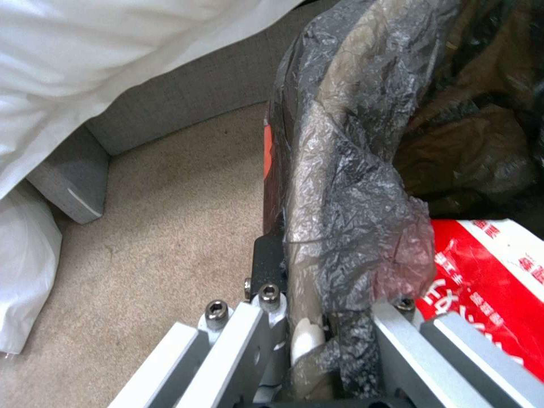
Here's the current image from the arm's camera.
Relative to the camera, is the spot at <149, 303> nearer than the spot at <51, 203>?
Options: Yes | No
Yes

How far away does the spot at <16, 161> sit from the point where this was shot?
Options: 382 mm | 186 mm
382 mm

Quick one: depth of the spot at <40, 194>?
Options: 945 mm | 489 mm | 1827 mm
489 mm

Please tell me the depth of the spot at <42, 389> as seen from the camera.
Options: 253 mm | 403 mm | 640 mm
403 mm

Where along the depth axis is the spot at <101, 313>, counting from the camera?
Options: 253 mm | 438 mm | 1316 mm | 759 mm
438 mm

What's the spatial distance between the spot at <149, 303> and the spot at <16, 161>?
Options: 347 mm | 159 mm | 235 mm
235 mm

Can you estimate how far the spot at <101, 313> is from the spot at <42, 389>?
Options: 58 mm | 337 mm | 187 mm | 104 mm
104 mm

